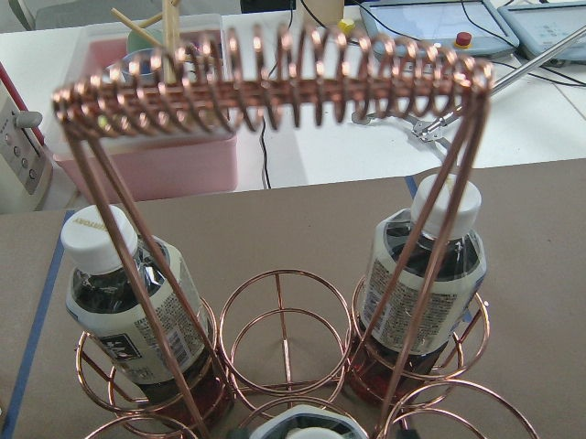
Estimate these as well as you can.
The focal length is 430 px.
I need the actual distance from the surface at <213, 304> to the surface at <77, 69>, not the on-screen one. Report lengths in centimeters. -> 48.4 centimeters
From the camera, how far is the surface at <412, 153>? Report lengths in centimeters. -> 70.1 centimeters
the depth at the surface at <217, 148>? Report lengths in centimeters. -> 57.7 centimeters
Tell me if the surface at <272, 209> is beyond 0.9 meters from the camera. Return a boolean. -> False
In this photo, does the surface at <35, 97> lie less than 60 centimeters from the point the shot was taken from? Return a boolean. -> False
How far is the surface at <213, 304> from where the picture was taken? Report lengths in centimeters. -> 41.3 centimeters
